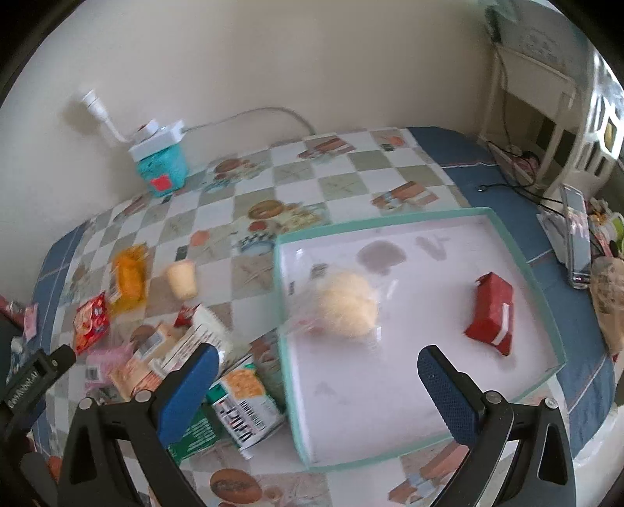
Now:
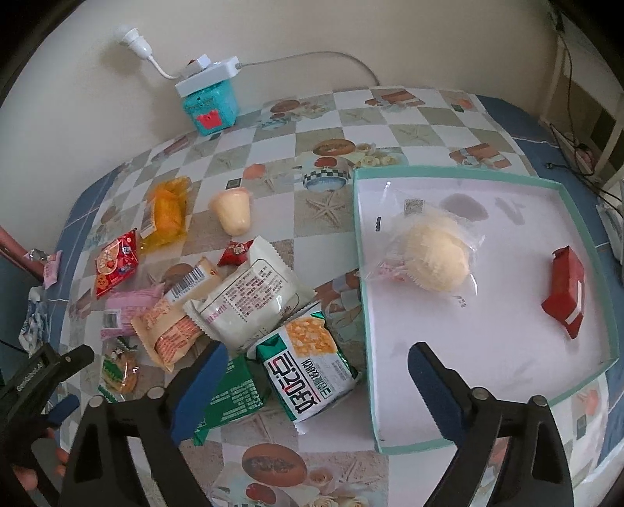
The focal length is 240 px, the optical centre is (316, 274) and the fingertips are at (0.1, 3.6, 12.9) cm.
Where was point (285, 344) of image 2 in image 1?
[226, 390]
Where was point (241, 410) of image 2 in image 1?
[201, 442]
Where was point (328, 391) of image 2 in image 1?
[262, 425]
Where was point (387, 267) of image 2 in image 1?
[298, 325]
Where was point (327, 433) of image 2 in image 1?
[269, 458]
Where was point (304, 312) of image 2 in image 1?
[239, 364]
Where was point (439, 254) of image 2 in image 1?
[338, 312]
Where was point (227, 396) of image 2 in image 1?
[190, 432]
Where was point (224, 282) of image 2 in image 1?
[177, 343]
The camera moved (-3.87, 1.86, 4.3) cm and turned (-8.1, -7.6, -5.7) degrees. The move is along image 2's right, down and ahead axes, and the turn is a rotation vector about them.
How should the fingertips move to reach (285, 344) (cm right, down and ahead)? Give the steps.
Same point in image 1: (226, 390)
Lens distortion: too large to triangulate
Depth ≈ 15.3 cm
Right of the camera = (x - centre x) × depth / focal length = (285 - 316) × 15.3 / 240 = -2.0 cm
Down from the camera = (y - centre y) × depth / focal length = (344 - 274) × 15.3 / 240 = 4.5 cm
From the fingertips = (right, down, depth) - fingertips = (-2.0, 4.5, 15.3) - (0.1, 3.6, 12.9) = (-2.1, 0.9, 2.4) cm
If I closed now, would that point be between the fingertips? no
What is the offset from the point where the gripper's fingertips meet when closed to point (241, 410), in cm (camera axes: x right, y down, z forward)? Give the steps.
Same point in image 1: (201, 442)
Lens distortion: too large to triangulate
Depth ≈ 13.9 cm
Right of the camera ≈ -5.0 cm
Down from the camera ≈ 9.2 cm
From the fingertips = (right, down, depth) - fingertips = (-5.0, 9.2, 13.9) - (0.1, 3.6, 12.9) = (-5.1, 5.6, 1.0) cm
If I closed now, would that point be between the fingertips? no
